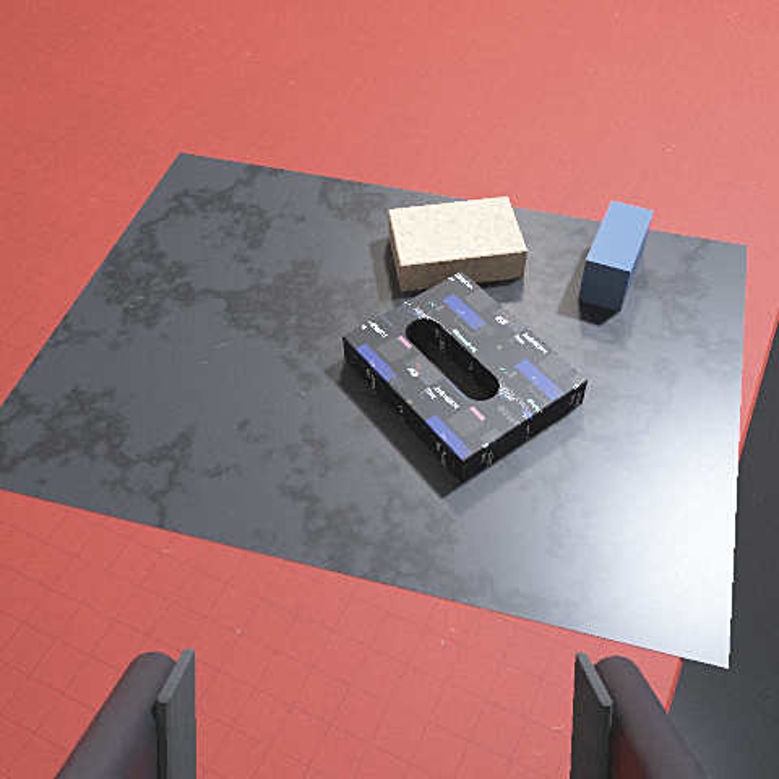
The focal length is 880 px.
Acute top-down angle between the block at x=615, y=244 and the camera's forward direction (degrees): 26 deg
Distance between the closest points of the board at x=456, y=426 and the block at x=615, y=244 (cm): 5.3cm
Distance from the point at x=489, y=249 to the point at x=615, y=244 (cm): 7.4cm
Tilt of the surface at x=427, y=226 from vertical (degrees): 90 deg
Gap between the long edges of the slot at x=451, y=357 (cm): 2.1cm
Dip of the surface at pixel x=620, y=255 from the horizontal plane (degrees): 0 deg
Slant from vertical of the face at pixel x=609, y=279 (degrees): 0 deg
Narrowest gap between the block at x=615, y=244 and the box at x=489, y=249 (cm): 3.6cm
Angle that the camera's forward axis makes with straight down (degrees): 39 deg
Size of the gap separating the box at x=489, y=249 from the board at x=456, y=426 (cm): 0.8cm
